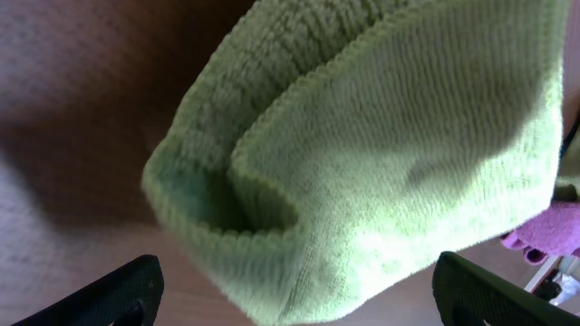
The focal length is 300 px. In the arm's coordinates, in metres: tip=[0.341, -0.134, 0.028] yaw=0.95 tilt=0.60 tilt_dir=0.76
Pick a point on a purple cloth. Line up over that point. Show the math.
Purple cloth: at (546, 236)
Spot straight below the gripper: (237, 201)
Offset right in the picture ≈ 0.367 m
Offset up in the picture ≈ -0.184 m
Picture right, in the arm's axes = (cos(yaw), sin(yaw)) = (cos(0.95), sin(0.95)) = (0.582, 0.813)
Picture up, in the arm's axes = (-sin(yaw), cos(yaw)) = (-0.813, 0.582)
Move = offset right × picture right + offset up × picture up = 0.367 × (0.582, 0.813) + (-0.184) × (-0.813, 0.582) = (0.363, 0.191) m
Target = tip + move = (0.341, -0.134) + (0.363, 0.191) = (0.704, 0.057) m
Length of the move = √(0.363² + 0.191²) = 0.410 m
Lined up before moving (within 0.02 m)? 0.410 ≥ 0.02, so no
